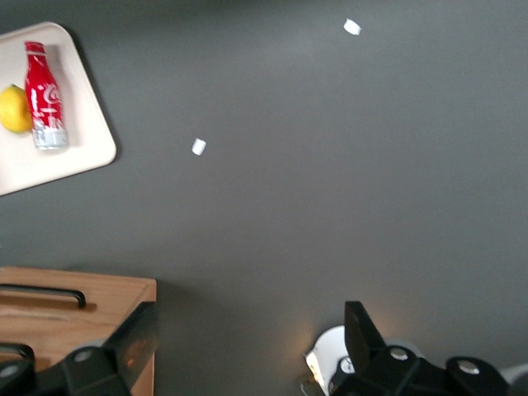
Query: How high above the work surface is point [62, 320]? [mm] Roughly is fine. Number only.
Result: 197
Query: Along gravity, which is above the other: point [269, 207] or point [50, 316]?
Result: point [50, 316]
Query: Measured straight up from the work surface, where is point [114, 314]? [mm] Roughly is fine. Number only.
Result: 160
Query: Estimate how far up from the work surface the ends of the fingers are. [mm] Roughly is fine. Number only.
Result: 520
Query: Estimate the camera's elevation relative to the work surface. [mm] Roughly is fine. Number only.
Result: 658
